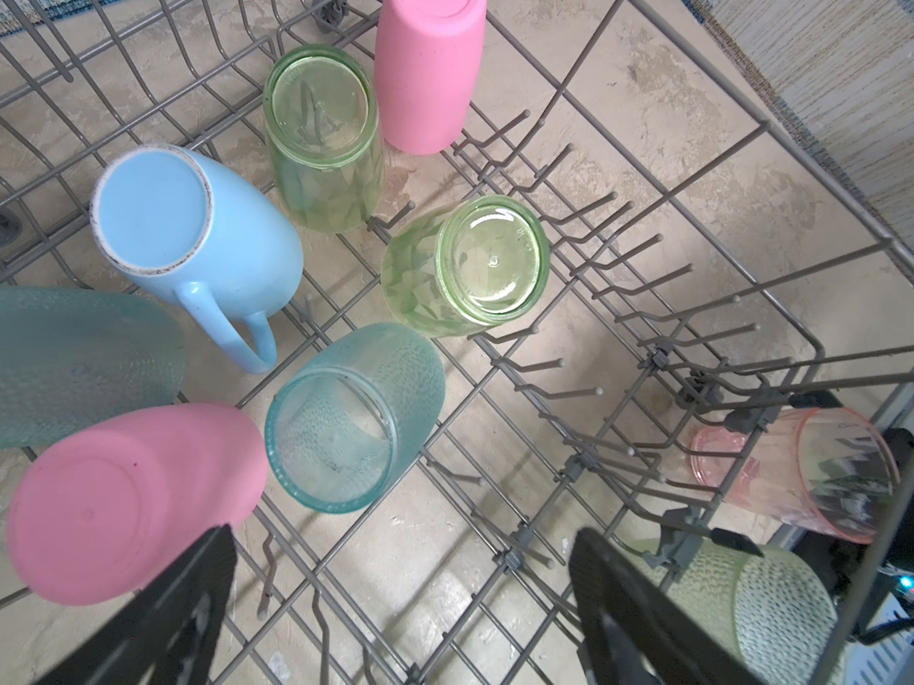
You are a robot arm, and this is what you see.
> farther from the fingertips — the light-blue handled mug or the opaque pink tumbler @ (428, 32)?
opaque pink tumbler
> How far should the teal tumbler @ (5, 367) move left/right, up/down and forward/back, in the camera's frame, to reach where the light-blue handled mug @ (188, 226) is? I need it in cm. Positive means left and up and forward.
-5.5, 5.8, 2.8
